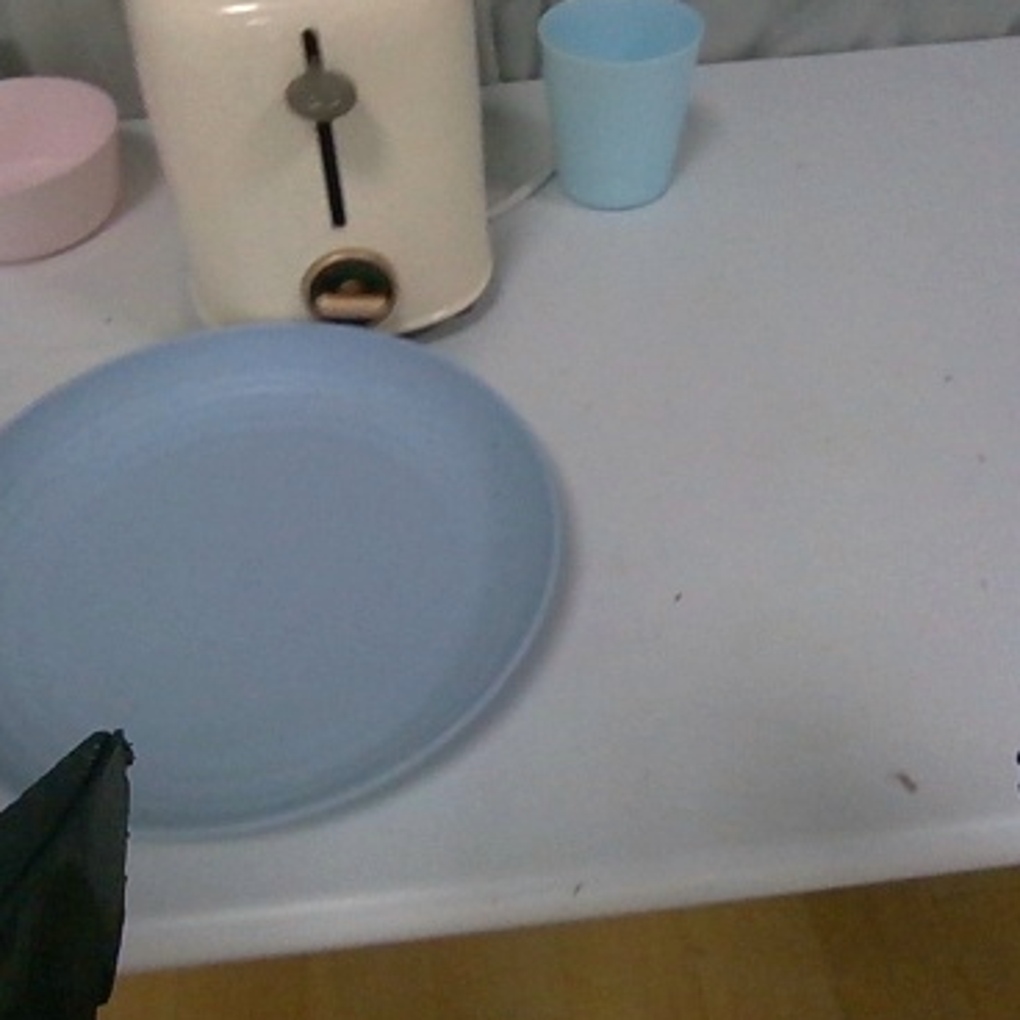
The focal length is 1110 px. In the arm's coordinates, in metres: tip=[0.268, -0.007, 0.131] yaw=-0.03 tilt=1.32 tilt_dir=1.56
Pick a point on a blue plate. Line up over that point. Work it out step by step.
Blue plate: pixel (261, 552)
Going straight down, the gripper lands: below the image
Gap right in the image ≈ -0.090 m
Gap up in the image ≈ 0.218 m
Image right, in the arm's axes = (cos(yaw), sin(yaw)) = (cos(-0.03), sin(-0.03)) = (1.000, -0.030)
Image up, in the arm's axes = (-sin(yaw), cos(yaw)) = (0.030, 1.000)
Move = gap right * image right + gap up * image up = -0.090 * (1.000, -0.030) + 0.218 * (0.030, 1.000) = (-0.083, 0.221) m
Goal = tip + move = (0.268, -0.007) + (-0.083, 0.221) = (0.185, 0.214) m
Length of the move = sqrt((-0.083)^2 + 0.221^2) = 0.236 m
Lined up before moving (within 0.02 m)? 0.236 >= 0.02, so no
